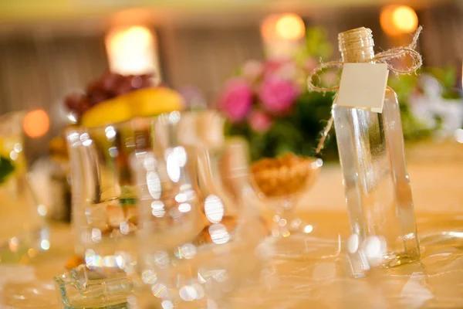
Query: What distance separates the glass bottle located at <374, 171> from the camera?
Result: 70.6 cm
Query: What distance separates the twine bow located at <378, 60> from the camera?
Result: 69.3 cm
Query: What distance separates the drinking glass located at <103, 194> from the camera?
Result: 77.3 cm
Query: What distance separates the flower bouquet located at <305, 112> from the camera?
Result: 148.4 cm
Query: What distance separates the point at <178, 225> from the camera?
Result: 75.0 cm
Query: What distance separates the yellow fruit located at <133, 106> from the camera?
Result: 101.8 cm
